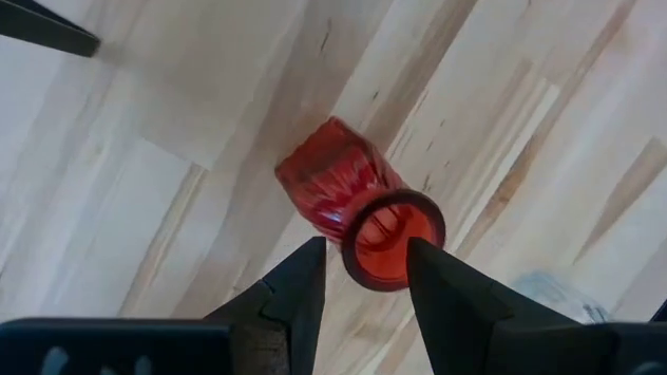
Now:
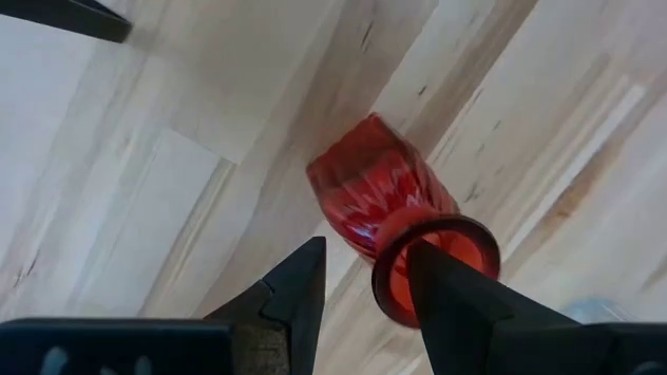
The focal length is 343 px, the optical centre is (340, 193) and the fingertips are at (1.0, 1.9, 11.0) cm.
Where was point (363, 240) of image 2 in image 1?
[331, 222]
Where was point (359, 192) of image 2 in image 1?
[326, 183]
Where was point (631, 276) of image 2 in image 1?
[565, 251]
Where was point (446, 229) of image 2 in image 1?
[400, 203]
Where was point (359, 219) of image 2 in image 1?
[327, 205]
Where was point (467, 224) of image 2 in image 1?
[416, 198]
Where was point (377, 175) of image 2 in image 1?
[341, 168]
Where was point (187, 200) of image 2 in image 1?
[160, 207]
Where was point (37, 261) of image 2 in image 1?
[4, 274]
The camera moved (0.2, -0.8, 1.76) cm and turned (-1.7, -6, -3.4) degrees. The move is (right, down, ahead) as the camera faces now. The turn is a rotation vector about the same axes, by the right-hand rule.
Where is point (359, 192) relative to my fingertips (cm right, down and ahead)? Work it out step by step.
Same point in image 1: (326, 183)
Lens distortion: small
Without the rotation = (326, 183) rotated by (1.7, 6, 3.4) degrees = (363, 173)
Disparity in y = 173 - 192 = -19 px
Pixels from centre = 173 - 193 = -20 px
Depth = (focal length * move down - pixels from centre * move ahead) / disparity = (343 * (-0.8) - (-20) * 1.76) / (-19) = (-274.4 - (-35.2)) / (-19) = -239.2 / (-19) = 12.6 cm
Right of the camera = (x - centre x) * depth / focal length = (359 - 340) * 12.6 / 343 = 0.7 cm
Down from the camera = (y - centre y) * depth / focal length = (192 - 193) * 12.6 / 343 = 0.0 cm
From the fingertips = (right, down, depth) - fingertips = (0.7, 0.0, 12.6) - (1.0, 1.9, 11.0) = (-0.3, -1.9, 1.6) cm
Between the fingers? no
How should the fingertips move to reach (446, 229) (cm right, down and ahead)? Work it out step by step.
Same point in image 1: (400, 203)
Lens distortion: small
Without the rotation = (400, 203) rotated by (1.7, 6, 3.4) degrees = (437, 198)
Disparity in y = 198 - 229 = -31 px
Pixels from centre = 198 - 193 = 5 px
Depth = (focal length * move down - pixels from centre * move ahead) / disparity = (343 * (-0.8) - 5 * 1.76) / (-31) = (-274.4 - 8.8) / (-31) = -283.2 / (-31) = 9.1 cm
Right of the camera = (x - centre x) * depth / focal length = (446 - 340) * 9.1 / 343 = 2.8 cm
Down from the camera = (y - centre y) * depth / focal length = (229 - 193) * 9.1 / 343 = 1.0 cm
From the fingertips = (right, down, depth) - fingertips = (2.8, 1.0, 9.1) - (1.0, 1.9, 11.0) = (1.8, -0.9, -1.9) cm
Between the fingers? maybe
